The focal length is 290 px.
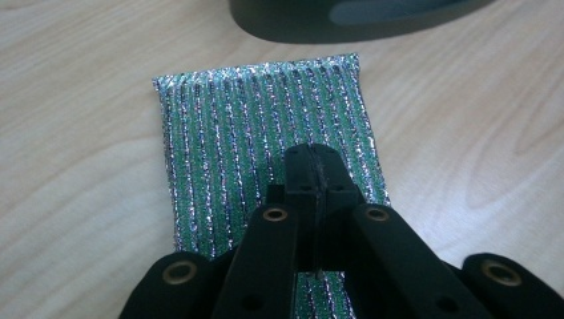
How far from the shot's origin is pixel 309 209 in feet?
0.265

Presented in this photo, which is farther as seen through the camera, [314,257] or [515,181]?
[515,181]

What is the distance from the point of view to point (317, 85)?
0.141 meters

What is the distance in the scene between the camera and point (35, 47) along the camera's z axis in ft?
0.469

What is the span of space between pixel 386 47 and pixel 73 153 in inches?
6.27

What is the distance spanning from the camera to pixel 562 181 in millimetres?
132

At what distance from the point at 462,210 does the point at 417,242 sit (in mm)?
81

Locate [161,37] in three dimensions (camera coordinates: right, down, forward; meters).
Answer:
(-0.062, -0.063, 0.148)

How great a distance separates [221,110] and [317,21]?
0.203 feet

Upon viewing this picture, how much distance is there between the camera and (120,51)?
0.144 meters

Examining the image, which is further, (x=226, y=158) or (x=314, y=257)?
(x=226, y=158)

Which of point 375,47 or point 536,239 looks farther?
point 375,47

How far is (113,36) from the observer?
147 mm

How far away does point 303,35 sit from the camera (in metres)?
0.145

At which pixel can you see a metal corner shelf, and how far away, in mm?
[293, 20], 136 mm

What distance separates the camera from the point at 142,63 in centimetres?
14.2

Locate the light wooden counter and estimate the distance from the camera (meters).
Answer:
(72, 133), 0.129 meters

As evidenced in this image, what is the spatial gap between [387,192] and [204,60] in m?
0.108

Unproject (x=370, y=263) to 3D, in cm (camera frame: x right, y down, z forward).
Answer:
(1.9, 2.3, 6.3)
